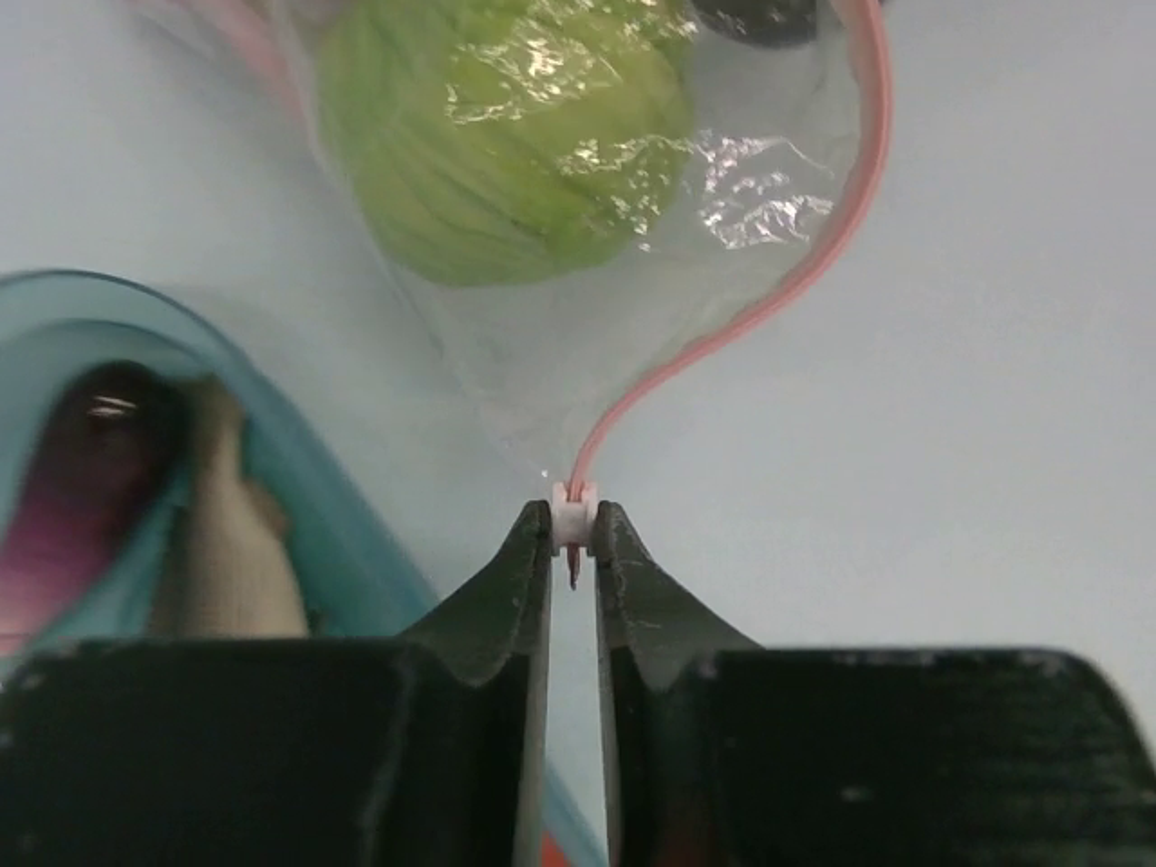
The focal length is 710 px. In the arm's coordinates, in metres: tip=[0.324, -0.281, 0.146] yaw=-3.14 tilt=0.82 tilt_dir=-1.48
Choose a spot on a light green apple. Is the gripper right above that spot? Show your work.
Light green apple: pixel (499, 143)
Going straight down, the gripper lands at: (572, 514)
Error right in the image ≈ -0.022 m
Error up in the image ≈ 0.090 m
Image right, in the arm's axes = (cos(yaw), sin(yaw)) = (cos(-3.14), sin(-3.14)) = (-1.000, -0.002)
Image up, in the arm's axes = (-sin(yaw), cos(yaw)) = (0.002, -1.000)
Move = error right × image right + error up × image up = -0.022 × (-1.000, -0.002) + 0.090 × (0.002, -1.000) = (0.022, -0.090) m
New position = tip + move = (0.324, -0.281) + (0.022, -0.090) = (0.346, -0.371) m
Length of the move = √(0.022² + (-0.090)²) = 0.093 m
Lined up (within 0.02 m)? 0.093 ≥ 0.02, so no
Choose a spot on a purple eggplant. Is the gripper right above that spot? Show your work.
Purple eggplant: pixel (80, 499)
Going straight down, the gripper lands at: (572, 514)
Error right in the image ≈ -0.177 m
Error up in the image ≈ -0.011 m, after correcting for the viewing angle (in raw pixels, the point is above the landing spot)
Image right, in the arm's axes = (cos(yaw), sin(yaw)) = (cos(-3.14), sin(-3.14)) = (-1.000, -0.002)
Image up, in the arm's axes = (-sin(yaw), cos(yaw)) = (0.002, -1.000)
Move = error right × image right + error up × image up = -0.177 × (-1.000, -0.002) + (-0.011) × (0.002, -1.000) = (0.177, 0.011) m
New position = tip + move = (0.324, -0.281) + (0.177, 0.011) = (0.501, -0.270) m
Length of the move = √(0.177² + 0.011²) = 0.177 m
Lined up (within 0.02 m)? 0.177 ≥ 0.02, so no
